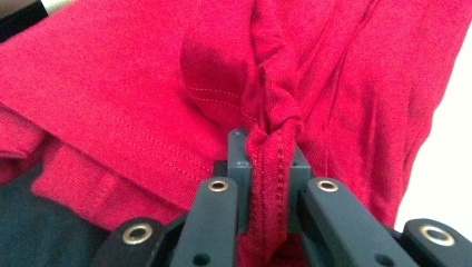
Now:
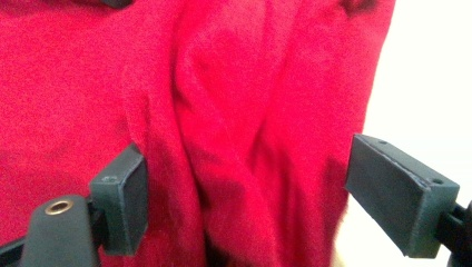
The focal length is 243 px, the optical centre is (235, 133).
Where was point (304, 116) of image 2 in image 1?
[385, 71]
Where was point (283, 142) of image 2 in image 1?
[363, 94]
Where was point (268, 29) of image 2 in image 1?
out of view
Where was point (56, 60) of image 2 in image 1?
[164, 27]
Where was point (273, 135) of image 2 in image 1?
[353, 88]
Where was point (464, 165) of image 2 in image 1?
out of view
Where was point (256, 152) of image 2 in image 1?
[336, 104]
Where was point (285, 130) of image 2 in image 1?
[366, 84]
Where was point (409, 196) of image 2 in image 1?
on the gripper
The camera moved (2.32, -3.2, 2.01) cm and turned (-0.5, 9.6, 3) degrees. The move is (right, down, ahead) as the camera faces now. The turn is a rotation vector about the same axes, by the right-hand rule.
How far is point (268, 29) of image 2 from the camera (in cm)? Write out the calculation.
Same point in image 1: out of view, so can't triangulate
Estimated depth ≈ 13.9 cm
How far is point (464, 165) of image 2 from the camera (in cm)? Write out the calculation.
Same point in image 1: out of view, so can't triangulate
Estimated depth ≈ 12.2 cm
